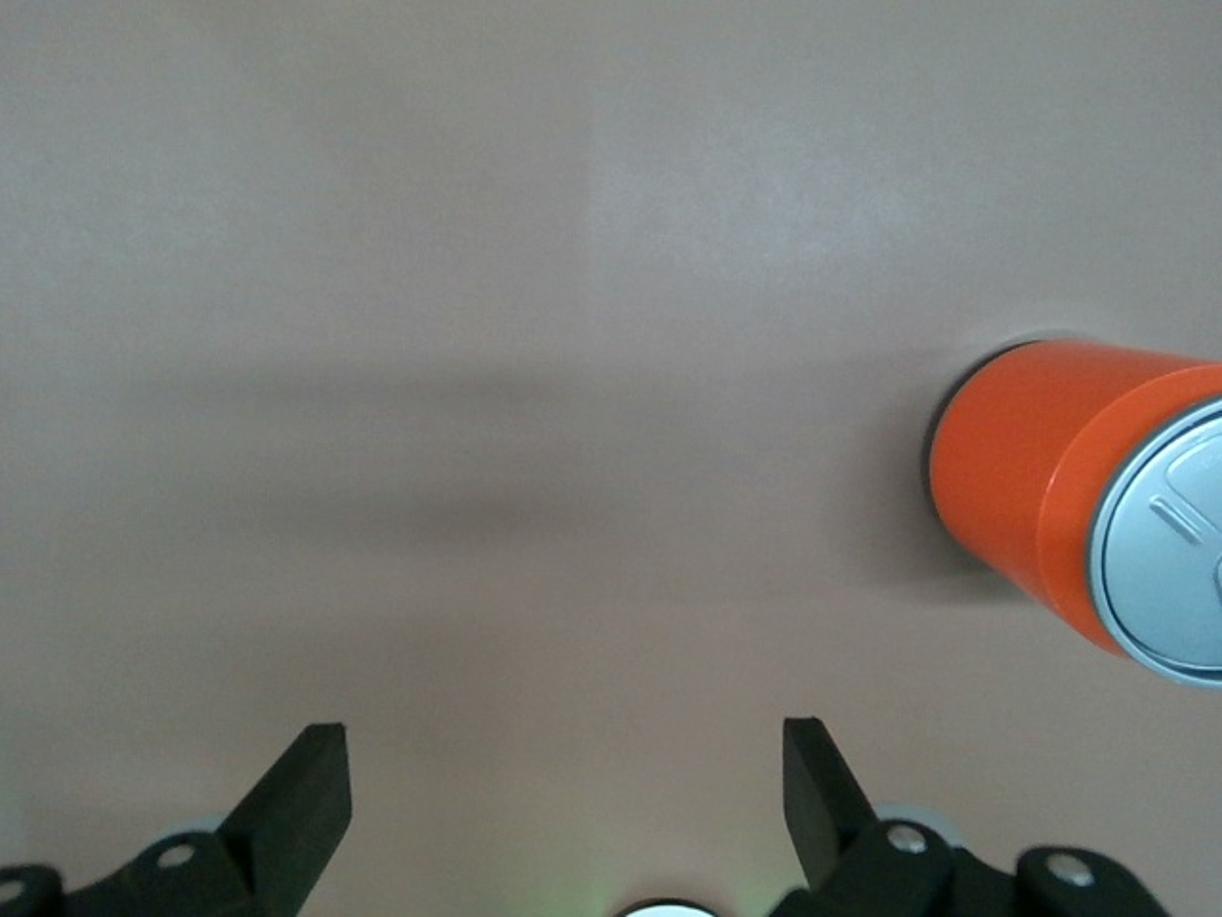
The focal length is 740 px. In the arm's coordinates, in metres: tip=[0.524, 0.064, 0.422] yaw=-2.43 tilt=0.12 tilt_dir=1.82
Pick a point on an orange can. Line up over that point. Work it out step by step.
Orange can: pixel (1075, 469)
Spot straight below the gripper: (626, 415)
Gap right in the picture ≈ 0.251 m
Gap up in the picture ≈ -0.001 m
Picture right, in the arm's axes = (cos(yaw), sin(yaw)) = (cos(-2.43), sin(-2.43)) = (-0.757, -0.653)
Picture up, in the arm's axes = (-sin(yaw), cos(yaw)) = (0.653, -0.757)
Move = gap right · picture right + gap up · picture up = 0.251 · (-0.757, -0.653) + (-0.001) · (0.653, -0.757) = (-0.191, -0.163) m
Goal = tip + move = (0.524, 0.064) + (-0.191, -0.163) = (0.333, -0.099) m
Distance to move = √((-0.191)² + (-0.163)²) = 0.251 m
Lined up before moving (within 0.02 m)? 0.251 ≥ 0.02, so no
